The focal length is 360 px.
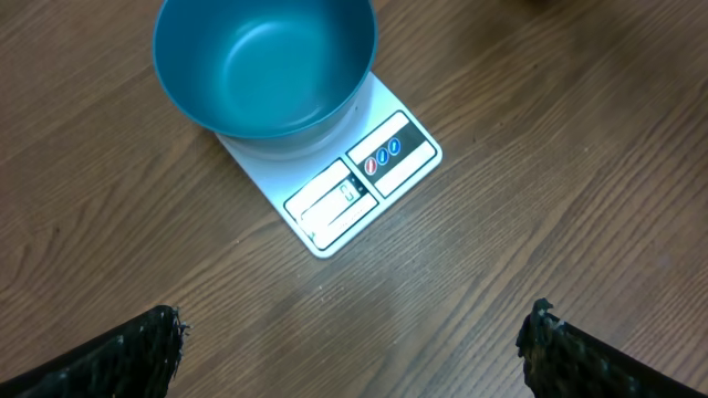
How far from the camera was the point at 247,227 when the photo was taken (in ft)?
1.111

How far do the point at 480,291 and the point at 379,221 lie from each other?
0.361 ft

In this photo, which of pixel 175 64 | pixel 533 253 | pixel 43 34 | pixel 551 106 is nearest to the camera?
pixel 175 64

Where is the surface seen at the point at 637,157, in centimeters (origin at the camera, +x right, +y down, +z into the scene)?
(27.5, -4.2, 34.7)

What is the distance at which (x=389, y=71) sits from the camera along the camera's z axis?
0.373 metres

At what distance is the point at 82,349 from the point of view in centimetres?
6.7

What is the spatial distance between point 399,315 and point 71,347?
11.60 inches

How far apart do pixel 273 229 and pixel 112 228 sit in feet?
0.513

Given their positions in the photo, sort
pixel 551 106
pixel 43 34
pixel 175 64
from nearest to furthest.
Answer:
pixel 175 64 < pixel 551 106 < pixel 43 34

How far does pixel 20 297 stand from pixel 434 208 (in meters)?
0.392

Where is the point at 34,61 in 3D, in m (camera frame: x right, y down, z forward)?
(-0.348, -0.151, 0.386)

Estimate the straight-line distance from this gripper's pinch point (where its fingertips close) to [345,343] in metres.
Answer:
0.238

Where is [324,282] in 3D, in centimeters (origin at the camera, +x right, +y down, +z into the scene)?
(-2.9, 7.5, 32.6)

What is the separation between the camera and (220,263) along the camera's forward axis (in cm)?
33.1

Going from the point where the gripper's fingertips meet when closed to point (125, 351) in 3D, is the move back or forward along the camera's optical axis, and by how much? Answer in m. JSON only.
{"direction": "back", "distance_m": 0.021}

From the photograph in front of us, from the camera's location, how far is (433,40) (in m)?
0.381

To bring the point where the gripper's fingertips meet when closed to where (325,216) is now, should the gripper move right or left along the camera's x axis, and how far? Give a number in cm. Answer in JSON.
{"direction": "left", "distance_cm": 2.6}

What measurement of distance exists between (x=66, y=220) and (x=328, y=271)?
25.9cm

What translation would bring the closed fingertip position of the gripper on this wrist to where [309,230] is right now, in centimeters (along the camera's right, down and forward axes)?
(-4.1, -0.7, 22.3)

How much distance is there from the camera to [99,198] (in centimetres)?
34.8

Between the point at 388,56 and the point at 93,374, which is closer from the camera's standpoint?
the point at 93,374

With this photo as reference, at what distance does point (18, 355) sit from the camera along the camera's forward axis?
12.47 inches

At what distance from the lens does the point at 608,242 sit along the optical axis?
0.330 meters

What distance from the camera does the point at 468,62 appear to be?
374 millimetres

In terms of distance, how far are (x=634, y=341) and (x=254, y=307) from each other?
1.101ft

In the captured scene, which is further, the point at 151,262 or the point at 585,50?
the point at 585,50

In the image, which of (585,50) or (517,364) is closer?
(517,364)
